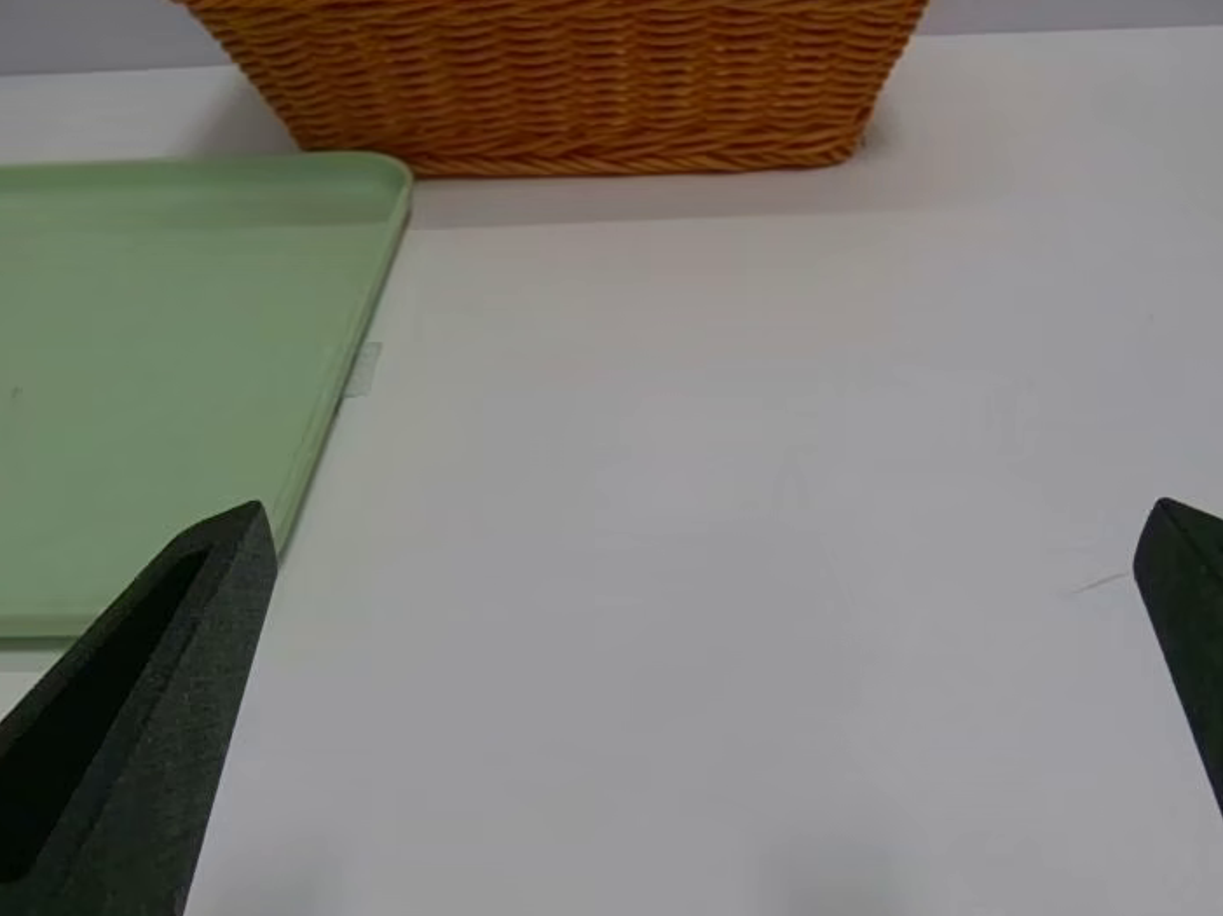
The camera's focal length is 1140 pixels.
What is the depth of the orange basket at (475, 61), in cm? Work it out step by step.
Real size ≈ 24.0 cm
Edges: (238, 63), (892, 63)
Size in pixels = 892 − 238 = 654 px
Distance = focal length × real size ÷ size in pixels = 1140 × 24.0 ÷ 654 = 41.8 cm
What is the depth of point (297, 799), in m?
0.231
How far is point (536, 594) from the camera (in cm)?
27.3
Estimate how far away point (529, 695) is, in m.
0.248
